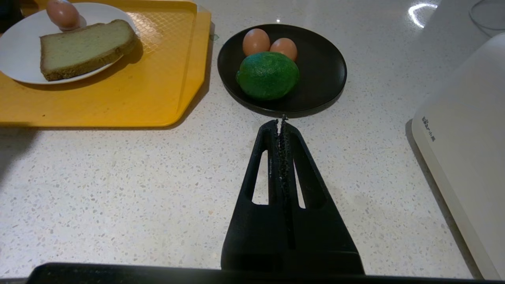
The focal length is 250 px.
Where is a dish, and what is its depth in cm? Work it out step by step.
Pixel: (323, 67)
Edges: (217, 68), (347, 72)
Apparent size = sqrt((347 - 217)**2 + (72 - 68)**2) = 130 px
Real size ~ 19.8 cm
Distance = focal length * real size / apparent size = 250 * 19.8 / 130 = 38.1 cm
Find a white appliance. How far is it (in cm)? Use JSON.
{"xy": [470, 157], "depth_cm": 25.0}
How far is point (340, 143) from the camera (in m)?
0.343
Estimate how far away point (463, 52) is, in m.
0.454
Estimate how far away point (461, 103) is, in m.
0.258
